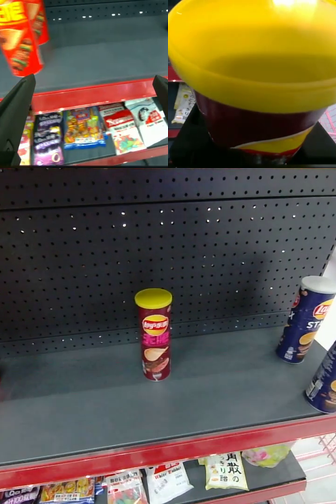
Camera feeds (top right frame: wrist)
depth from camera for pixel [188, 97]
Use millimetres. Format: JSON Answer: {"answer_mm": 718}
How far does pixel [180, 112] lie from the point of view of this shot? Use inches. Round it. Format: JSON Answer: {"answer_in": 26}
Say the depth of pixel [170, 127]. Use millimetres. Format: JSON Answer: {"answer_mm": 645}
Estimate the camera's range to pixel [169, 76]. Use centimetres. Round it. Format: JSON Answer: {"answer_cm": 34}
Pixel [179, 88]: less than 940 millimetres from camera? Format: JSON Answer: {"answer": true}
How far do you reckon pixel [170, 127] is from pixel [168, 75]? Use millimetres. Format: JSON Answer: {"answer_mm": 412}
